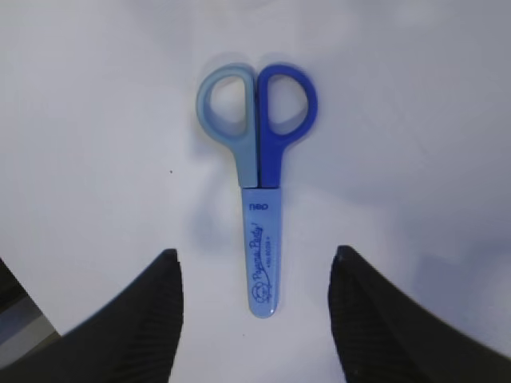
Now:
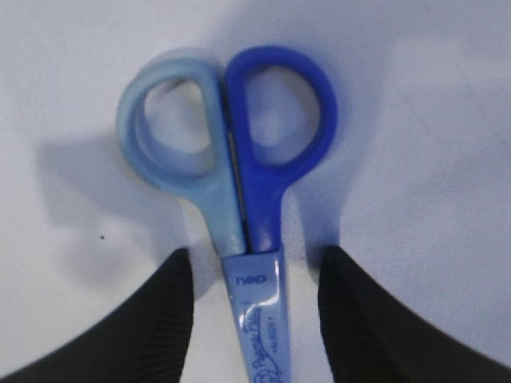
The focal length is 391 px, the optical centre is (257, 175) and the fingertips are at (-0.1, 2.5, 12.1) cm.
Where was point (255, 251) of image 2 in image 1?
[263, 187]
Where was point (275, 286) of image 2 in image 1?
[274, 214]
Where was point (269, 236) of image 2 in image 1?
[272, 177]
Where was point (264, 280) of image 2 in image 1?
[267, 208]
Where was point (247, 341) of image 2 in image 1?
[250, 255]
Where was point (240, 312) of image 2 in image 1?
[249, 230]
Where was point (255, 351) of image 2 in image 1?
[255, 264]
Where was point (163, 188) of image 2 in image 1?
[216, 138]
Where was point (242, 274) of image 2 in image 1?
[253, 201]
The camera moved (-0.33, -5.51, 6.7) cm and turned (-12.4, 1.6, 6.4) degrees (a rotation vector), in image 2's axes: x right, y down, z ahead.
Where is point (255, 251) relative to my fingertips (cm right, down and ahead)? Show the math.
In image 1: (263, 187)
Lens distortion: small
Corrected for the turn = (263, 187) rotated by (12.4, -1.6, -6.4) degrees = (249, 102)
Disparity in y = 102 − 251 = -149 px
Pixels from centre = 102 − 175 = -73 px
Depth = (focal length × move down − pixels from centre × move ahead) / disparity = (391 × (-5.51) − (-73) × 6.7) / (-149) = (-2154.41 − (-489.1)) / (-149) = -1665.31 / (-149) = 11.2 cm
Right of the camera = (x − centre x) × depth / focal length = (255 − 257) × 11.2 / 391 = -0.1 cm
Down from the camera = (y − centre y) × depth / focal length = (251 − 175) × 11.2 / 391 = 2.2 cm
Offset = (right, down, depth) − fingertips = (-0.1, 2.2, 11.2) − (-0.1, 2.5, 12.1) = (0.0, -0.3, -0.9) cm
Between the fingers? yes
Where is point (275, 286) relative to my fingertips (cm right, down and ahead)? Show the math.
In image 1: (274, 214)
Lens distortion: small
Corrected for the turn = (274, 214) rotated by (12.4, -1.6, -6.4) degrees = (263, 128)
Disparity in y = 128 − 286 = -158 px
Pixels from centre = 128 − 175 = -47 px
Depth = (focal length × move down − pixels from centre × move ahead) / disparity = (391 × (-5.51) − (-47) × 6.7) / (-158) = (-2154.41 − (-314.9)) / (-158) = -1839.51 / (-158) = 11.6 cm
Right of the camera = (x − centre x) × depth / focal length = (275 − 257) × 11.6 / 391 = 0.5 cm
Down from the camera = (y − centre y) × depth / focal length = (286 − 175) × 11.6 / 391 = 3.3 cm
Offset = (right, down, depth) − fingertips = (0.5, 3.3, 11.6) − (-0.1, 2.5, 12.1) = (0.6, 0.8, -0.5) cm
Between the fingers? yes
